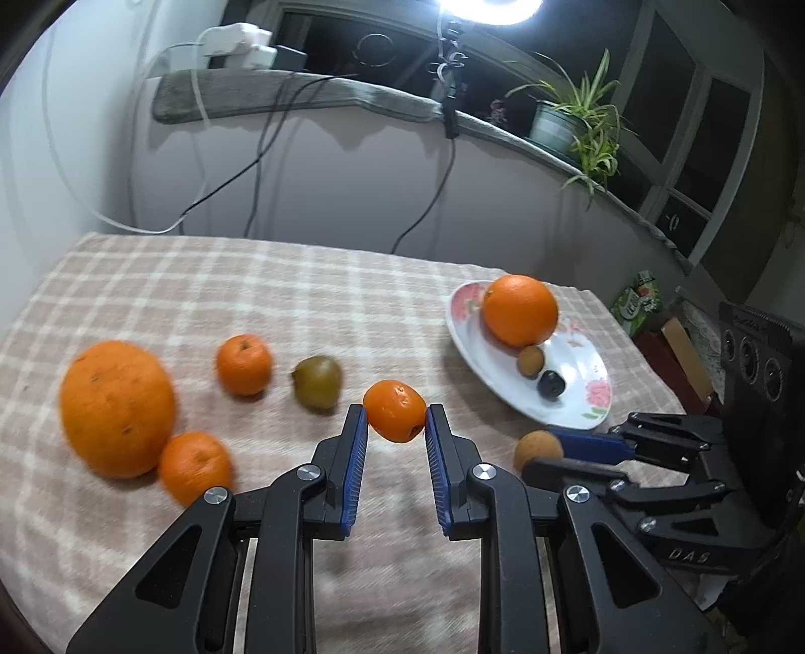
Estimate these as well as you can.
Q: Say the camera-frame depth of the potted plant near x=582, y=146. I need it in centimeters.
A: 36.0 centimeters.
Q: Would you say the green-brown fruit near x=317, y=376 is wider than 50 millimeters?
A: No
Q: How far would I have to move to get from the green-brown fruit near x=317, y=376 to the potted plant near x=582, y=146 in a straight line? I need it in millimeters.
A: I'd say 508 millimeters.
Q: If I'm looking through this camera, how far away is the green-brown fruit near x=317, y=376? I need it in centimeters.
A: Around 17.4 centimeters.
